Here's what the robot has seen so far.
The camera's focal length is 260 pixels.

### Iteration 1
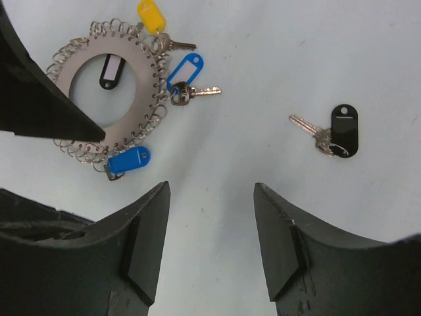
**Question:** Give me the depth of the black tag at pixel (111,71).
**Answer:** 29.1 cm.

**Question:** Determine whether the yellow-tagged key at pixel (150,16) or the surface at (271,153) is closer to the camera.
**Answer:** The surface at (271,153).

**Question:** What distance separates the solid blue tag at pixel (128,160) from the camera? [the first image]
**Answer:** 26.7 cm.


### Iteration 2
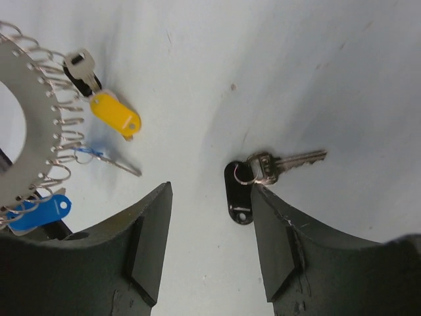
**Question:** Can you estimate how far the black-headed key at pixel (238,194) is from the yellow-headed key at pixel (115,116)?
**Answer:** 12.9 cm.

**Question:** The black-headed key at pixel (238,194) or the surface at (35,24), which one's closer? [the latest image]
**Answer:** The black-headed key at pixel (238,194).

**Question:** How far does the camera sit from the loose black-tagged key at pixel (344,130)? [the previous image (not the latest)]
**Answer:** 22.5 cm.

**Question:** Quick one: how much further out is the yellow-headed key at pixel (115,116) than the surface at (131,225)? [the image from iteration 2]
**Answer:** 14.1 cm.

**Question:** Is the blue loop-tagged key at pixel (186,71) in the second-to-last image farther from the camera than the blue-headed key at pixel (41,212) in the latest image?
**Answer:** Yes.

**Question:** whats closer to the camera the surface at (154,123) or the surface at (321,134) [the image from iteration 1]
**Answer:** The surface at (321,134).

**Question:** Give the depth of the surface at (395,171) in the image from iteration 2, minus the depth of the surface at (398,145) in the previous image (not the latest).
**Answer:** -7.3 cm.

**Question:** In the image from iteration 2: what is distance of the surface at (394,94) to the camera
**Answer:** 13.8 cm.

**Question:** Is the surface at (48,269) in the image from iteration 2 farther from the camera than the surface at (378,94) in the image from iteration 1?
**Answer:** No.

